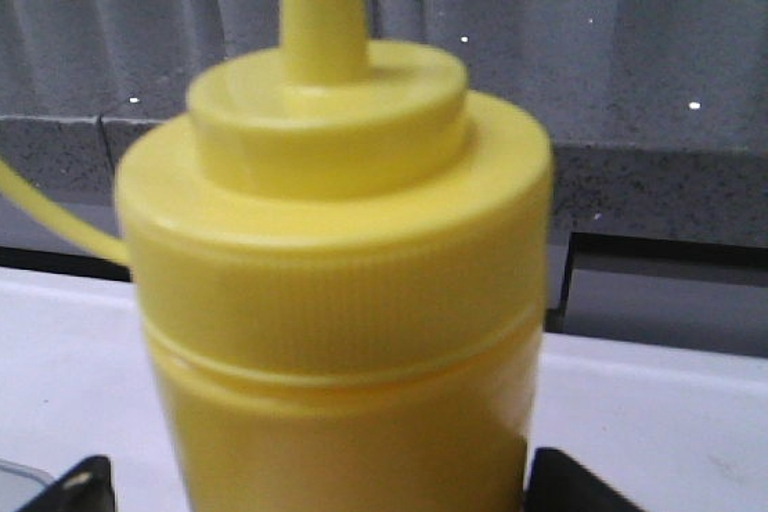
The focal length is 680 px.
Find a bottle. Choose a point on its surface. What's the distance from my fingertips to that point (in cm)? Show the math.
Where the fingertips would meet: pixel (338, 503), depth ~ 11.7 cm
Bottle: pixel (335, 220), depth ~ 7.5 cm
Ahead = object depth - fingertip depth = 7.5 - 11.7 = -4.2 cm
Right of the fingertips ~ -0.1 cm
Down from the fingertips ~ -4.2 cm
Distance = sqrt(ahead**2 + right**2 + down**2) = sqrt((-4.2)**2 + (-0.1)**2 + (-4.2)**2) = 5.9 cm
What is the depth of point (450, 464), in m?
0.093
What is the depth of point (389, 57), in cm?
9.4
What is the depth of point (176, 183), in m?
0.087
